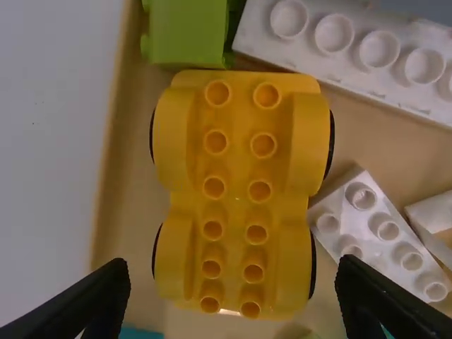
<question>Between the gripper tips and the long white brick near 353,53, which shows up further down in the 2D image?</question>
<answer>The gripper tips.</answer>
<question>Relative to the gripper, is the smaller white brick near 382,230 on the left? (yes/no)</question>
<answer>No.</answer>
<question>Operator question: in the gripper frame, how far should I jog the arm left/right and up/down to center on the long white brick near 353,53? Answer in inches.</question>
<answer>1.7 in to the right, then 2.7 in up.</answer>
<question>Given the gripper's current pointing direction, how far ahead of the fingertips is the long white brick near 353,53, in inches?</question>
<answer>1.4 in.</answer>
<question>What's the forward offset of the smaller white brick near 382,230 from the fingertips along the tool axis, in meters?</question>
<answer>0.019 m.</answer>
